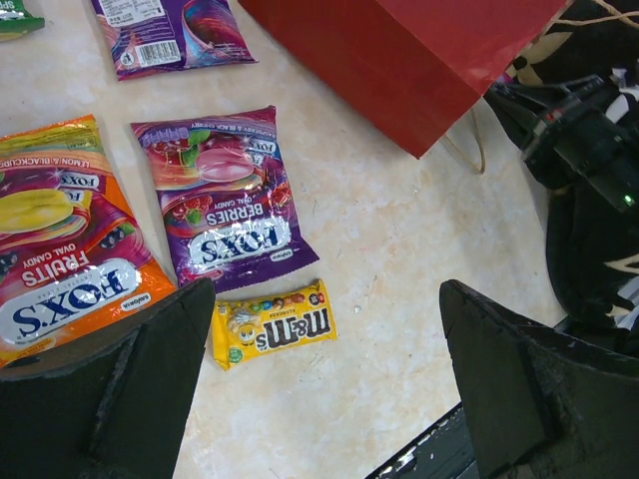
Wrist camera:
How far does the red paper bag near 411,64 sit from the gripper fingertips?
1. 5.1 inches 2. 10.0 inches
2.
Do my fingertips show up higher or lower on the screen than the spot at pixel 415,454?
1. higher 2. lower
1.
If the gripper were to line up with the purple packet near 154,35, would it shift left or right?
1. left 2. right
1.
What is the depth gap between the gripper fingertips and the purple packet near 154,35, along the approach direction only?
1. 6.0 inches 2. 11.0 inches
2.
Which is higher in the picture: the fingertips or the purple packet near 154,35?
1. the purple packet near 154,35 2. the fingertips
1.
